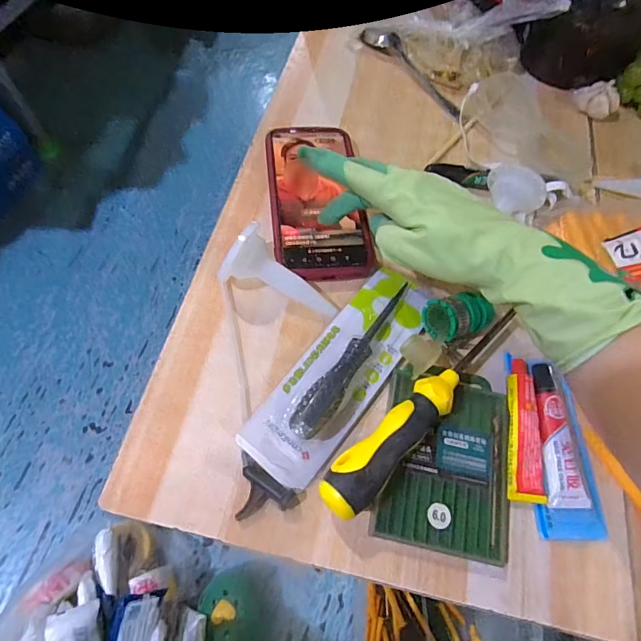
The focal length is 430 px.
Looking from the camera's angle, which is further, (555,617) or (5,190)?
(5,190)

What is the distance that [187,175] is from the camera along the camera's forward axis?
1001 millimetres

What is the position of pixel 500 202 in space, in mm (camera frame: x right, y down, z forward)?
(163, -107, 391)

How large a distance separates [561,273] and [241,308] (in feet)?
0.720

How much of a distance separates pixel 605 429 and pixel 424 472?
10.9 cm

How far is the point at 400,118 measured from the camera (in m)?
0.459

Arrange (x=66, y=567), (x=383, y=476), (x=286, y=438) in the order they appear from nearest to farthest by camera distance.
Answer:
(x=383, y=476), (x=286, y=438), (x=66, y=567)

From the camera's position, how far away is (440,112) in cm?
46.9

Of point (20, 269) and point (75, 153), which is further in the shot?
point (75, 153)

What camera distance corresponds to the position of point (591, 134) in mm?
482

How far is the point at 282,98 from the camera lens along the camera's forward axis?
45.0cm

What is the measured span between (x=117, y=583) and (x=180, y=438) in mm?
434

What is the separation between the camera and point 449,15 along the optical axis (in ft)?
1.649

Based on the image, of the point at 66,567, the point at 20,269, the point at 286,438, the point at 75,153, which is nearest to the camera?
the point at 286,438

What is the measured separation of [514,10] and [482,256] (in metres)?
0.364

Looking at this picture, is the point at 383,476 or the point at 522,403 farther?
the point at 522,403

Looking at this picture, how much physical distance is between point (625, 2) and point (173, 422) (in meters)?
0.593

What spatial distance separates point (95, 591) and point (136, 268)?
56.8 centimetres

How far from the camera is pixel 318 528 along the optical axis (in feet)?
0.900

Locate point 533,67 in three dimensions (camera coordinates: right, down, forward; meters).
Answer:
(0.257, -0.305, 0.521)

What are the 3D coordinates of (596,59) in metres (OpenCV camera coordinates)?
(0.316, -0.298, 0.493)

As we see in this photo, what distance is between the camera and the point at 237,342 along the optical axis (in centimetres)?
32.2

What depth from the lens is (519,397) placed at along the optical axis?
1.014 feet
